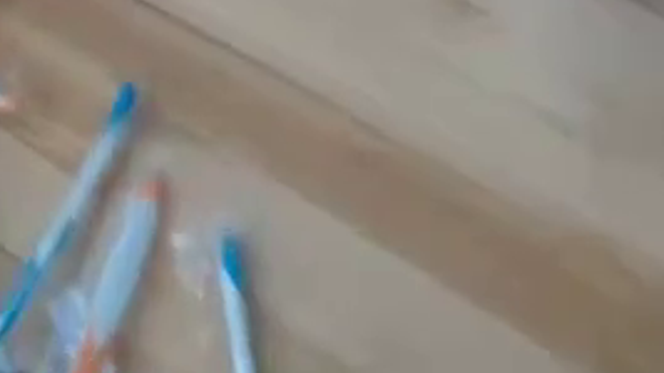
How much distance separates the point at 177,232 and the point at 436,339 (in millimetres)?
109

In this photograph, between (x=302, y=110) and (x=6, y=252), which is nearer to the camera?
(x=302, y=110)

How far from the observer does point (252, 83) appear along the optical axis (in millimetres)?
314

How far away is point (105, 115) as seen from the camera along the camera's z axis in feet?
1.09

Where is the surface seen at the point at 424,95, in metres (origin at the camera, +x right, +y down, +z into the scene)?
(0.032, -0.031, 0.293)

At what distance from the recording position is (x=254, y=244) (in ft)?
1.00

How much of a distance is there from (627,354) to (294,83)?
15.0 centimetres

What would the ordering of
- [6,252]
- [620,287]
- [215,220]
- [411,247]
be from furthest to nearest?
[6,252] > [215,220] > [411,247] > [620,287]

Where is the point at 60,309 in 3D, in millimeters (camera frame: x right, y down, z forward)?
(-113, 51, 328)

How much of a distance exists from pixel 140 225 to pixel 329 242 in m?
0.08

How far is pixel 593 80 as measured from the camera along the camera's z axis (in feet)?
0.91

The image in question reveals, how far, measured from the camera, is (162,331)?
31.4cm

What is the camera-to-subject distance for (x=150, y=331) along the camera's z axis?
0.32 m

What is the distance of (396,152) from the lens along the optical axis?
0.29 meters

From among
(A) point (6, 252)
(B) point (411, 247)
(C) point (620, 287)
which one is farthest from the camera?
(A) point (6, 252)

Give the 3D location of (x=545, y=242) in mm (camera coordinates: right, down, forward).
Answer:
(71, 19, 275)

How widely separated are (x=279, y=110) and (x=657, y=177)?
0.13 meters

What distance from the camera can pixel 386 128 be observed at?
0.30 m

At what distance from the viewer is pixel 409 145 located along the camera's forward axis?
29.3cm

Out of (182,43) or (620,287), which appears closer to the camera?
(620,287)

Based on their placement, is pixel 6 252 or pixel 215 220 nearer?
pixel 215 220

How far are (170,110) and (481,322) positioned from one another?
0.478 feet

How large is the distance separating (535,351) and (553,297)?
1.9 cm
